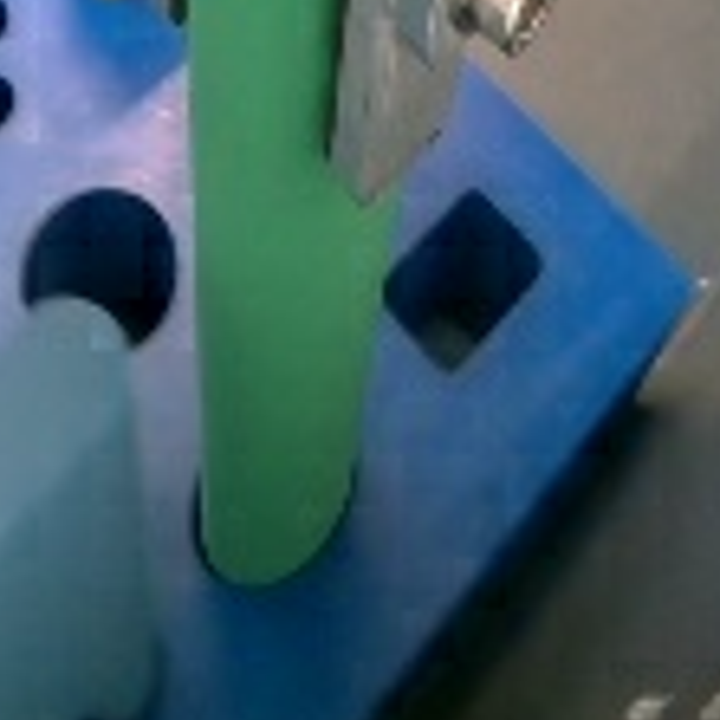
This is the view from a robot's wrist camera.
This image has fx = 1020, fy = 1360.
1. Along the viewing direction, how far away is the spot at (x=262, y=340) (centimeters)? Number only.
17.4
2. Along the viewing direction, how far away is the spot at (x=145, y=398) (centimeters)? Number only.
25.9
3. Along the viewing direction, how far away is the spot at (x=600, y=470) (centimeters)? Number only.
30.8
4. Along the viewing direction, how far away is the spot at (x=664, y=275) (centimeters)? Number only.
29.3
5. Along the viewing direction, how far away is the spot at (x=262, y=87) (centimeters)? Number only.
13.3
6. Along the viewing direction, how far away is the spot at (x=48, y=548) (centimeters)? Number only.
15.1
